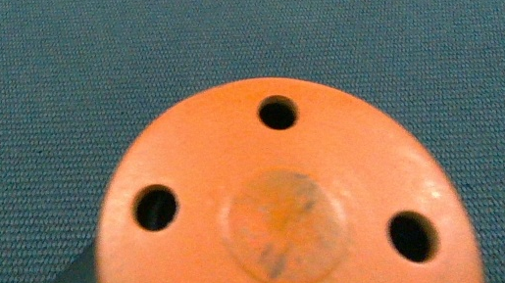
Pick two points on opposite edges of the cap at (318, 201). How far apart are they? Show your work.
Physical size ≈ 6.2 cm
Edges: (104, 201), (461, 201)
Size in the image = 461 - 104 = 357 px
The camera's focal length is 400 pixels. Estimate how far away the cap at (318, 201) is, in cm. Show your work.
Distance from the camera = focal length * physical size / size in the image = 400 * 6.2 / 357 = 6.9 cm
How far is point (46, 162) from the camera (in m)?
0.15
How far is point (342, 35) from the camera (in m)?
0.18
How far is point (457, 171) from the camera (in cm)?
13.9
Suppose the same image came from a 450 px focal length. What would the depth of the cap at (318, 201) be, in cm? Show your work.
Distance from the camera = focal length * physical size / size in the image = 450 * 6.2 / 357 = 7.8 cm
